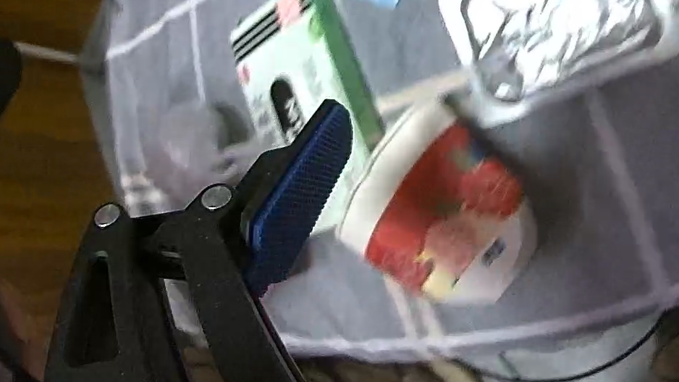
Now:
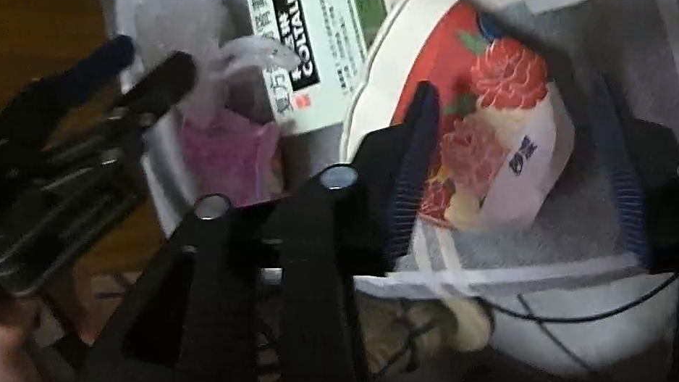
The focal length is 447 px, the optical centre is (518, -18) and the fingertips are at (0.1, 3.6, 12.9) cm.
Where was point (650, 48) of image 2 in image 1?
[584, 149]
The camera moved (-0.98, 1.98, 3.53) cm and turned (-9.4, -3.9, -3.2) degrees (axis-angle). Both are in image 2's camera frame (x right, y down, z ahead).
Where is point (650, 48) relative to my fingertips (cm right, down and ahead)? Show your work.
In image 1: (584, 149)
Lens distortion: small
With the camera's turn undone = (584, 149) rotated by (9.4, 3.9, 3.2) degrees = (605, 75)
Shift in x = 605 - 650 = -45 px
Pixels from centre = 605 - 518 = 87 px
Depth = (focal length * move right - pixels from centre * move ahead) / shift = (447 * (-0.98) - 87 * 3.53) / (-45) = (-438.06 - 307.11) / (-45) = -745.17 / (-45) = 16.6 cm
Right of the camera ~ 5.1 cm
Down from the camera ~ 2.6 cm
Offset = (right, down, depth) - fingertips = (5.1, 2.6, 16.6) - (0.1, 3.6, 12.9) = (5.0, -1.0, 3.7) cm
Between the fingers? no
